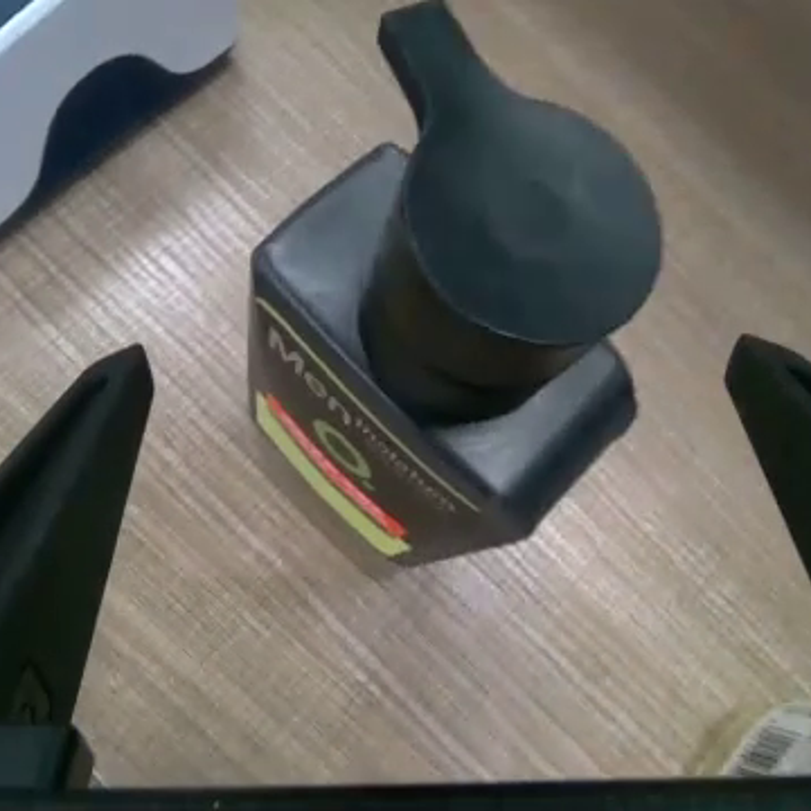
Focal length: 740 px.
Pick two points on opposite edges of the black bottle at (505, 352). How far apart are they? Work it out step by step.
Real size ~ 6.3 cm
Opposite edges: (313, 199), (613, 438)
Size in pixels = sqrt((613 - 313)**2 + (438 - 199)**2) = 384 px
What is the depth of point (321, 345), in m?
0.119
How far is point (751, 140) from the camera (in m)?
0.270
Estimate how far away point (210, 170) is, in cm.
23.1
